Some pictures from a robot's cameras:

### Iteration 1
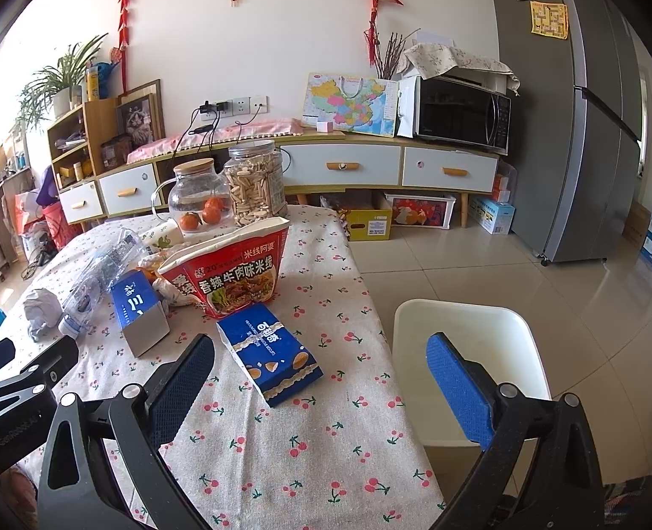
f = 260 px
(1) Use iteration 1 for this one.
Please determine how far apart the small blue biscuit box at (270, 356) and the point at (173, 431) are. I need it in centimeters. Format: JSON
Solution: {"estimate_cm": 15.0}
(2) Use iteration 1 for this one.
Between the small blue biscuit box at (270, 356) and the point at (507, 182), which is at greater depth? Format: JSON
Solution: {"estimate": "point at (507, 182)"}

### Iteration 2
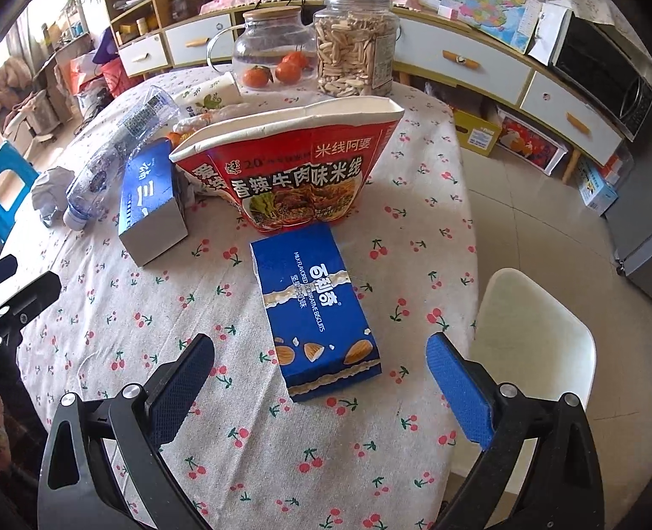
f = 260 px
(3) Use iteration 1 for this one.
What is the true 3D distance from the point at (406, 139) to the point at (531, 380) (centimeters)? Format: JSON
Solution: {"estimate_cm": 97.5}
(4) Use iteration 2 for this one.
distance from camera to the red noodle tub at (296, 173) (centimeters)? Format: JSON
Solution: {"estimate_cm": 14.4}

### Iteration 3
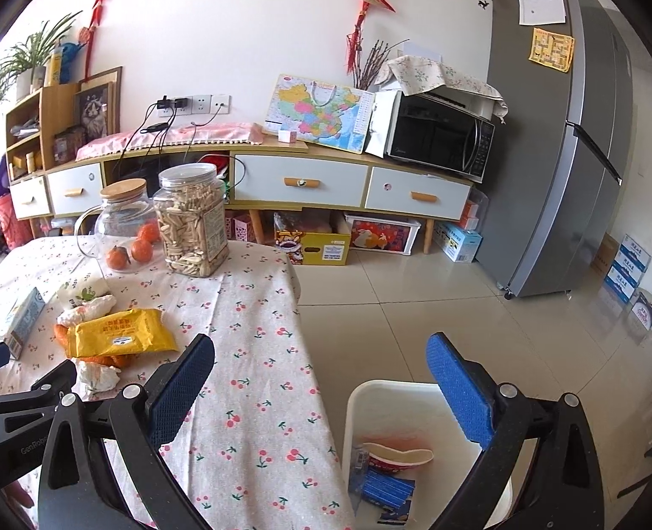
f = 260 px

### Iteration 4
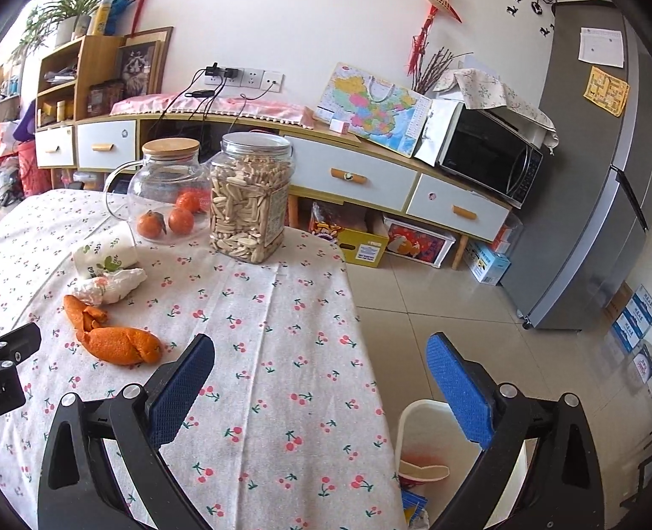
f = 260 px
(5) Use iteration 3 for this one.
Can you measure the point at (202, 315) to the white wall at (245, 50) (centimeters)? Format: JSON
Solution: {"estimate_cm": 106.8}
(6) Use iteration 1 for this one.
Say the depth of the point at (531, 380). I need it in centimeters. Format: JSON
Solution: {"estimate_cm": 24.9}

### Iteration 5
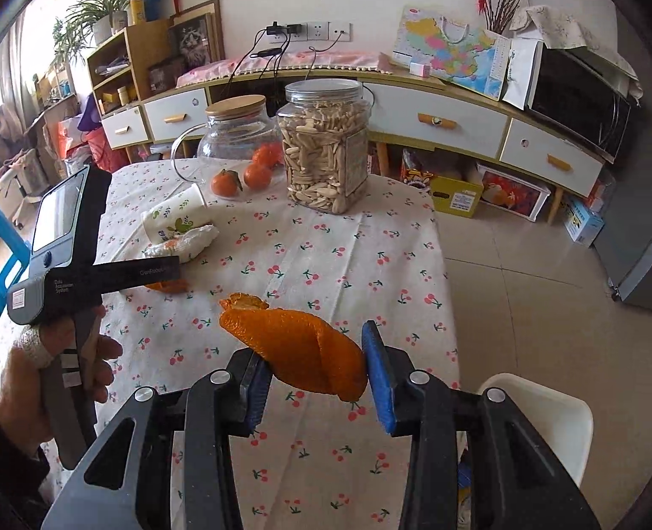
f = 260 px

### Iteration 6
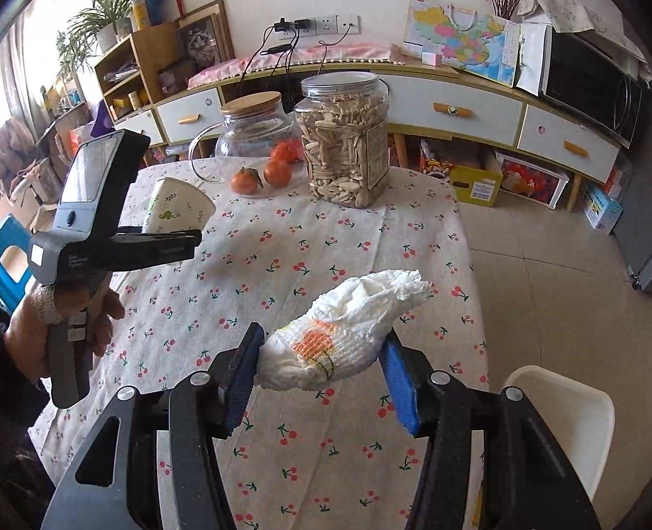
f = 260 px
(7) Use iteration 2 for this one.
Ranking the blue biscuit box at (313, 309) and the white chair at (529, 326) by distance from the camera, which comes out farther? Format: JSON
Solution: {"estimate": "white chair"}
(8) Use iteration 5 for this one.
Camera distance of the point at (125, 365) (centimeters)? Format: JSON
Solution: {"estimate_cm": 18.2}
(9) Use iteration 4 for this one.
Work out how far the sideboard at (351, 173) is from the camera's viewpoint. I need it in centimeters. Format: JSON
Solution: {"estimate_cm": 82.8}
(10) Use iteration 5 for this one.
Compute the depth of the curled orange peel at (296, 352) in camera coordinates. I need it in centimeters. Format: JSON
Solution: {"estimate_cm": 9.3}
